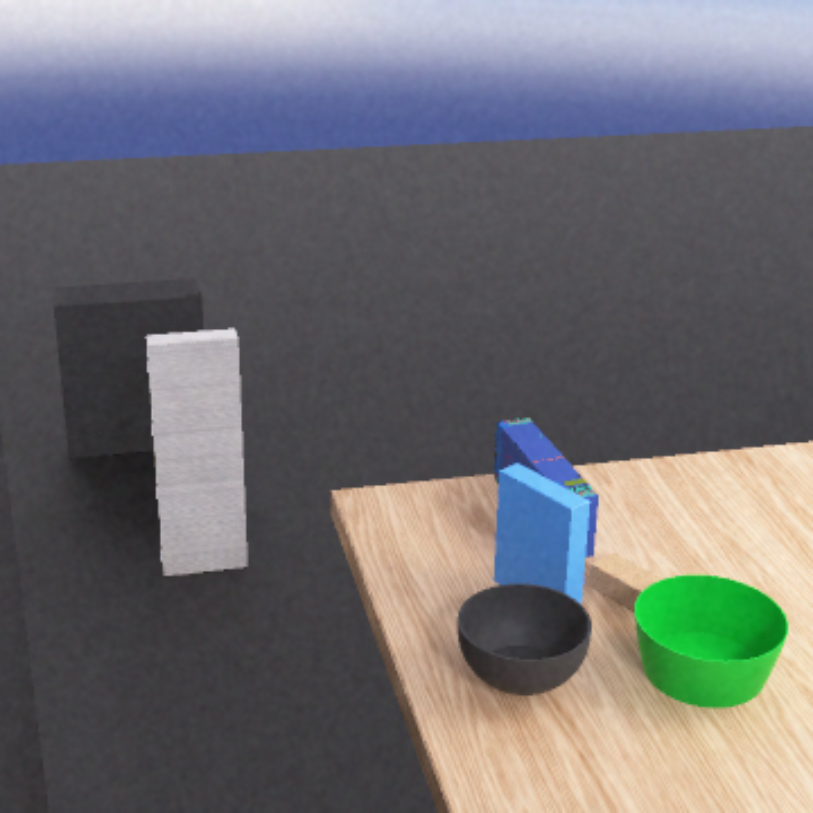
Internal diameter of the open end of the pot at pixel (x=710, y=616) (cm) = 11.5
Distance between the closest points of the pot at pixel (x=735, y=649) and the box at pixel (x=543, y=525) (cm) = 5.7
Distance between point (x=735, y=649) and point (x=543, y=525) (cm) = 18.3
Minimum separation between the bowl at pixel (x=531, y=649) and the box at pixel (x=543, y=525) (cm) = 2.6
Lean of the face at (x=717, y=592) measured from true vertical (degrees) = 11
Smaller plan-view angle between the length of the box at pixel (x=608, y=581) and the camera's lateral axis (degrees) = 48
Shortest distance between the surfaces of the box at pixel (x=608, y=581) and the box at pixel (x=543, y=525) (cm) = 3.5
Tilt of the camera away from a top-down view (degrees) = 64
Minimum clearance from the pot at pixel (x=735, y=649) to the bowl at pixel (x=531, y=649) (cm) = 3.5
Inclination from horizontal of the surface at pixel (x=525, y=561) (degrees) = 90
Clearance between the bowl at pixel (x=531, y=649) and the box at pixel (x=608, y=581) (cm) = 8.1
